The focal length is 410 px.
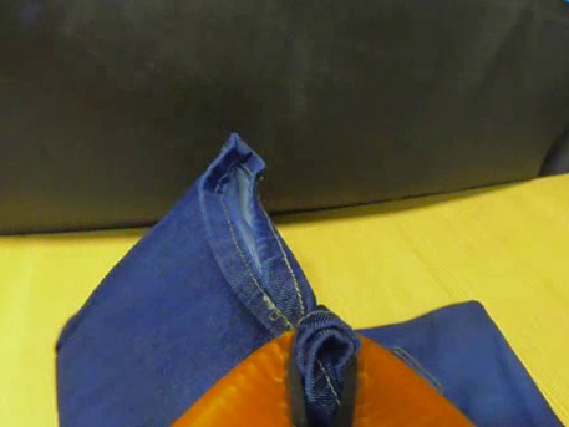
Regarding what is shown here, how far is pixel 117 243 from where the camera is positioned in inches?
17.14

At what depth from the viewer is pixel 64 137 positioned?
1.062 ft

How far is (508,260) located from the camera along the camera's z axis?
41.8 cm

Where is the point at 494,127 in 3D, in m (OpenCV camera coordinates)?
(0.273, -0.124, 0.455)

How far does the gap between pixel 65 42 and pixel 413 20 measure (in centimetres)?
31.3

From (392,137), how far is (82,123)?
324 millimetres

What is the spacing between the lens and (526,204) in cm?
51.4

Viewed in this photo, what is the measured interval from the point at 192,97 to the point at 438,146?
300mm

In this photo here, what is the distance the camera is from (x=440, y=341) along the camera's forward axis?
32.4 centimetres

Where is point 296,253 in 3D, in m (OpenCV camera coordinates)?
(0.013, 0.051, 0.443)

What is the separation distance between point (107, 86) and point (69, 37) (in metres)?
0.060

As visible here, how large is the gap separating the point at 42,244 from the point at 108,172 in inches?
6.44

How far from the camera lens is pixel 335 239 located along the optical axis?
0.462m

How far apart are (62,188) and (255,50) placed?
0.247m

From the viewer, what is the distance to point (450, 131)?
0.441m

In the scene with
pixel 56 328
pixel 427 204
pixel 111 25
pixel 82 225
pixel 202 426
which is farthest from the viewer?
pixel 427 204

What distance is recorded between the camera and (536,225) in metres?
0.471

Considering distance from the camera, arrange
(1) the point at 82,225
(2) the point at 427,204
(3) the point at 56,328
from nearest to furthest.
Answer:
1. (3) the point at 56,328
2. (1) the point at 82,225
3. (2) the point at 427,204

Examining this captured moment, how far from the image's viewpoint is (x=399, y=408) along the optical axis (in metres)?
0.090

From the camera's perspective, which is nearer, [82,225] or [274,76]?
[274,76]

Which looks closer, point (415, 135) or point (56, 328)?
point (56, 328)

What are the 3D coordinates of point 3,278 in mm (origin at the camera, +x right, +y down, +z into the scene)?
(-327, 93, 373)

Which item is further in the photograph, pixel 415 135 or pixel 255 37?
pixel 415 135
